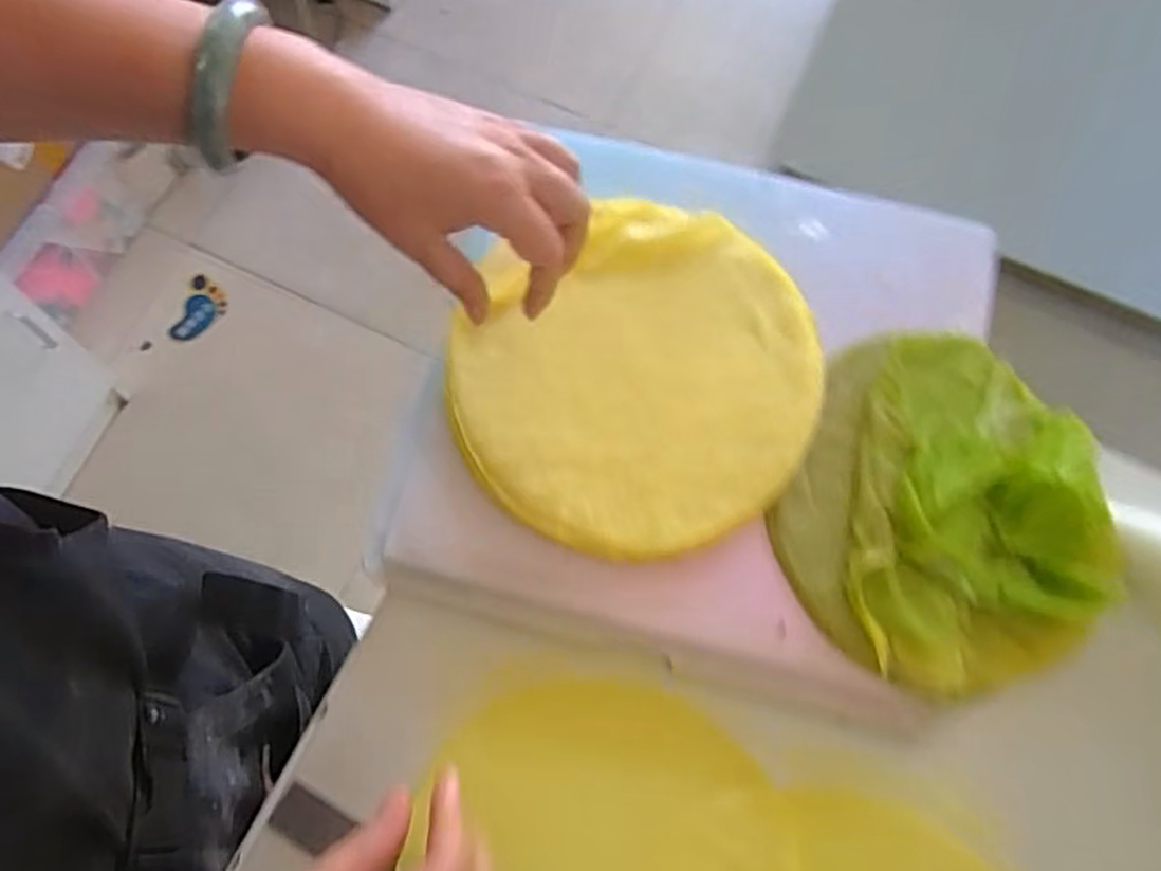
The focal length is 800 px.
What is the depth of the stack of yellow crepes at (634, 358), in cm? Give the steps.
Opposite edges: (444, 379), (825, 379)
Real size ≈ 21.5 cm
Size in pixels = 825 - 444 = 381 px
Depth = focal length * real size / size in pixels = 800 * 21.5 / 381 = 45.1 cm
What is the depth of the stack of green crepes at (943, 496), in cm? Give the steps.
Opposite edges: (943, 333), (943, 701)
Real size ≈ 20.2 cm
Size in pixels = 701 - 333 = 368 px
Depth = focal length * real size / size in pixels = 800 * 20.2 / 368 = 43.9 cm
